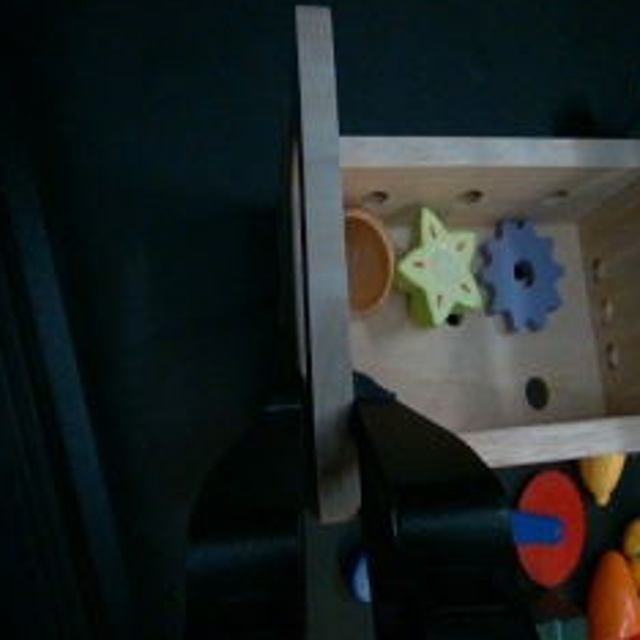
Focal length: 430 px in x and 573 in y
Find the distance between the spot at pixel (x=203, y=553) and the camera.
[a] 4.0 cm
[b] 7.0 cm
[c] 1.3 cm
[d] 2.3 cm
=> b
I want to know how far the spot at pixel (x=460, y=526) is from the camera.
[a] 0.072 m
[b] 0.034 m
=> a
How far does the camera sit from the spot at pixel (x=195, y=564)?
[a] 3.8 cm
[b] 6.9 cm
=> b
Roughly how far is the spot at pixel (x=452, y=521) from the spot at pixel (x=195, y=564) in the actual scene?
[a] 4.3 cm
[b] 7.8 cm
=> a
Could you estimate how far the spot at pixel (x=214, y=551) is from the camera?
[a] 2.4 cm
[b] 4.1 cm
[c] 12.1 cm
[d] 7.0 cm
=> d
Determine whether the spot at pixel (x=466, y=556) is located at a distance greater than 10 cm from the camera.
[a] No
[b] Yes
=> a
